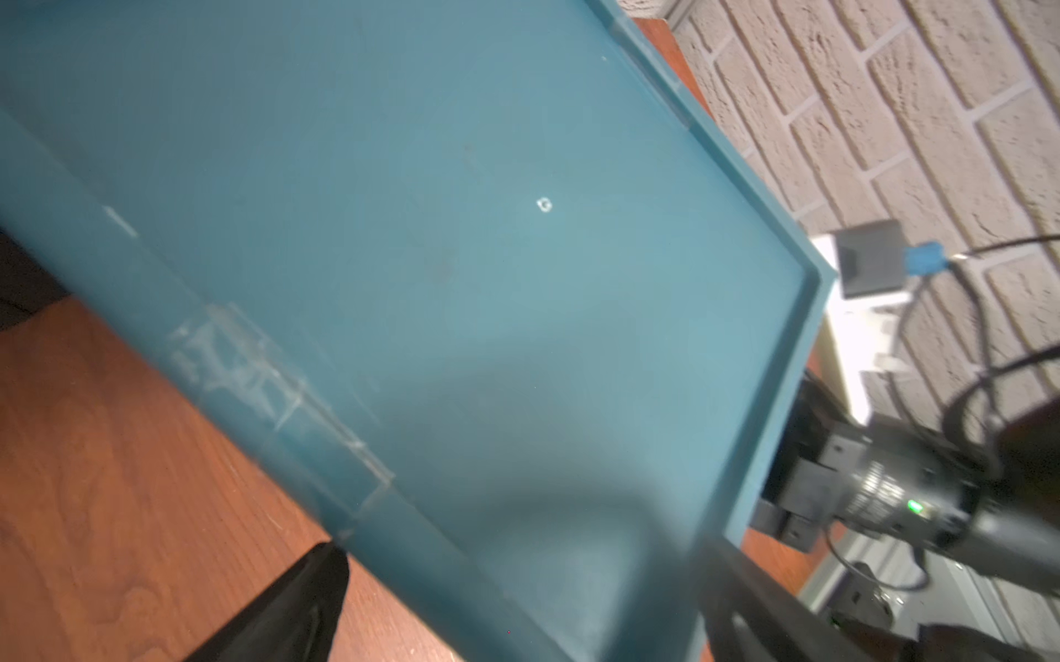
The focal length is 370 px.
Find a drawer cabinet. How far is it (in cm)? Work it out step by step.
Location: (459, 230)
Edge pixels: (115, 331), (815, 331)
Span in the image = 815 - 115 = 700 px
Actual span: about 20.4 cm
Depth = focal length * actual span / span in the image = 370 * 20.4 / 700 = 10.8 cm
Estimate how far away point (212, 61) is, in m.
0.083
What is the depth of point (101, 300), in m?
0.061
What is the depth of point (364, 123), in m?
0.098
